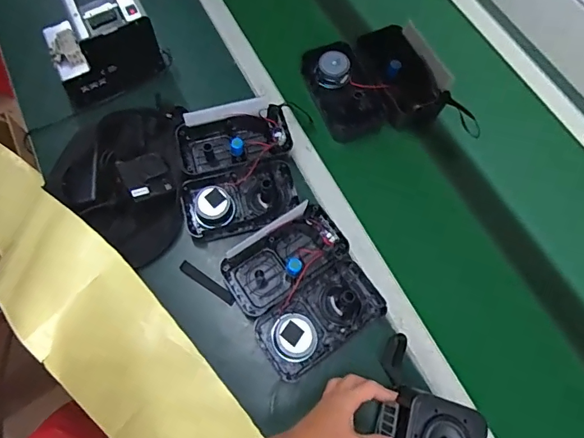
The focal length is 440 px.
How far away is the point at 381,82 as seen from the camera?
74.7 centimetres

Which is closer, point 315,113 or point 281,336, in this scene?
point 281,336

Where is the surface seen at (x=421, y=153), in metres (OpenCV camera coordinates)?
(0.206, -0.108, 0.724)

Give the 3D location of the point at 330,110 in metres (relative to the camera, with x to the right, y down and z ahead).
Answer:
(0.065, -0.190, 0.762)

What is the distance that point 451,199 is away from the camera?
685mm

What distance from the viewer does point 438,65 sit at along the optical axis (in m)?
0.74

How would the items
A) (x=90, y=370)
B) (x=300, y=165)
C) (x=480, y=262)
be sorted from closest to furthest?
(x=90, y=370) < (x=480, y=262) < (x=300, y=165)

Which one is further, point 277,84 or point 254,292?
point 277,84

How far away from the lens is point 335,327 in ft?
2.18

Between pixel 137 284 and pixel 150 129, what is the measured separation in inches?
10.21

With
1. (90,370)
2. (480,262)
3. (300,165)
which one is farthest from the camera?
(300,165)

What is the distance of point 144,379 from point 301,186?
0.36 meters

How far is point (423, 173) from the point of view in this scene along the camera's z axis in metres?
0.71

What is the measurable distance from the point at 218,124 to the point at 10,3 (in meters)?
0.50

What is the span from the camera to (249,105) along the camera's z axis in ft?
2.27

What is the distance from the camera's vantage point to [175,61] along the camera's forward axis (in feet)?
2.47

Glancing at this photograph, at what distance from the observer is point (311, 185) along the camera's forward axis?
731mm

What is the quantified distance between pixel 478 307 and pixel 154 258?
47.4 cm

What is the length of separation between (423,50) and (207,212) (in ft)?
1.50

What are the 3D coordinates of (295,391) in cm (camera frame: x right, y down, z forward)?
(0.3, 24.0, 63.9)

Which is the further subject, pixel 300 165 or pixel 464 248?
pixel 300 165

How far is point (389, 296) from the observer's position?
0.68 meters

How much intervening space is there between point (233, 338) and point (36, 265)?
300 millimetres
